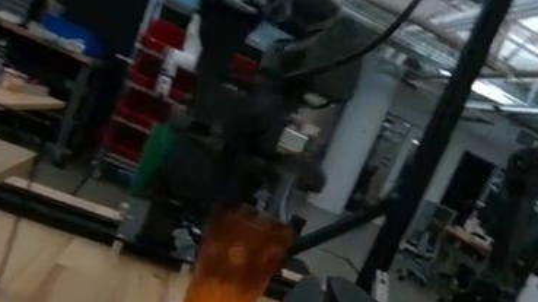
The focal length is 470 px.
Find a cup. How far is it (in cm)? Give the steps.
Position in the image: (247, 239)
Edges: (196, 268), (257, 297)
Apparent span = √((257 − 196)² + (297 − 268)²) = 68 px
Physical span ≈ 7.0 cm
Depth = focal length × physical span ÷ apparent span = 470 × 7.0 ÷ 68 = 48.4 cm
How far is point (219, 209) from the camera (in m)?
0.478
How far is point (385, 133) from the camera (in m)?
4.747
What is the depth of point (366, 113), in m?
4.722
